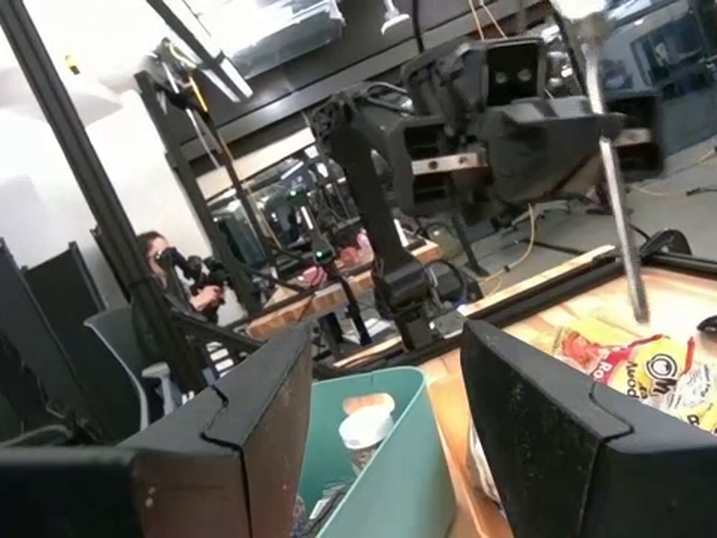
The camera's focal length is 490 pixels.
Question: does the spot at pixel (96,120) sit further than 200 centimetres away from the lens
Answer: Yes

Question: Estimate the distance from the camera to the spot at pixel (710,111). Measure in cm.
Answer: 439

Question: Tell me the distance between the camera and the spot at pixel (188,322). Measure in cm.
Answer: 78

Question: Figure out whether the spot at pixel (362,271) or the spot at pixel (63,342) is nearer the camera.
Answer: spot at pixel (362,271)

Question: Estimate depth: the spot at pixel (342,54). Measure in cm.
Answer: 413

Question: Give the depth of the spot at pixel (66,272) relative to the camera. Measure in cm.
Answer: 341

